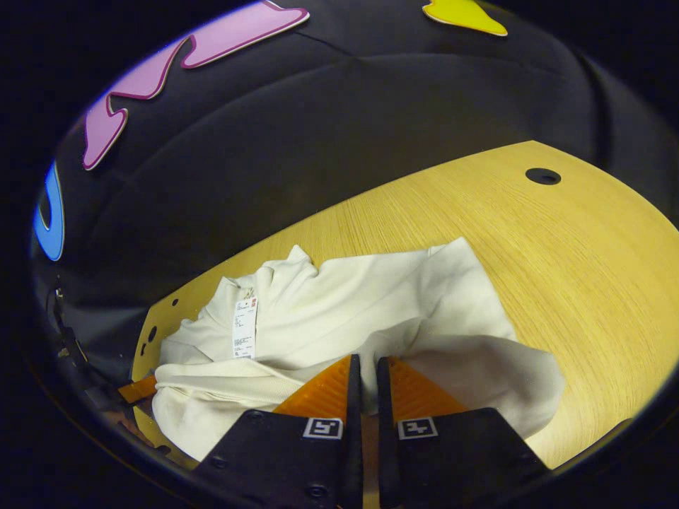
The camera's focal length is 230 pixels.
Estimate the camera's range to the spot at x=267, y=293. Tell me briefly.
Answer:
I'd estimate 10.3 in.
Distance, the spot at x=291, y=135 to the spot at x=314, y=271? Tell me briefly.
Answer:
Just about 7.7 in.
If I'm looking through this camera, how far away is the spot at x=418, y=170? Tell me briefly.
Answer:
Depth: 13.2 in.
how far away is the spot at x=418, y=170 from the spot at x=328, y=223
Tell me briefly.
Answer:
~7.0 in
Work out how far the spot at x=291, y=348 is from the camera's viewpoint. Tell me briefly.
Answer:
That's 7.7 in.
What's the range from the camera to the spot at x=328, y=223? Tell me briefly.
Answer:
Maybe 13.3 in.
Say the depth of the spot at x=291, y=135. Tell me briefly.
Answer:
9.8 in.
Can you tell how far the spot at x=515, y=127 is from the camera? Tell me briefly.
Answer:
10.5 in.
